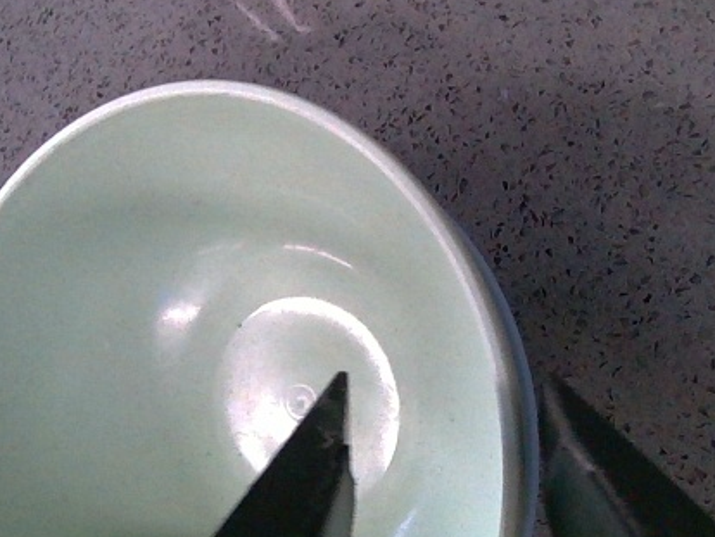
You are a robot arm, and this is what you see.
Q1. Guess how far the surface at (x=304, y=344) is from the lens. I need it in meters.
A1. 0.183 m, roughly.

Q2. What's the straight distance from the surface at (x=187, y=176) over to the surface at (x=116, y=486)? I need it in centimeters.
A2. They're about 8.0 cm apart.

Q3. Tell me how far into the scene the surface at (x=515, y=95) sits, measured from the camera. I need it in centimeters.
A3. Close to 18.6 cm.

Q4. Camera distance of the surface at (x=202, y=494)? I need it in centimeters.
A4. 18.3 cm, roughly.

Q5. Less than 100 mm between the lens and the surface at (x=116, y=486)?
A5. nope

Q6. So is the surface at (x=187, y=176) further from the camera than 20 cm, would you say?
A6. nope

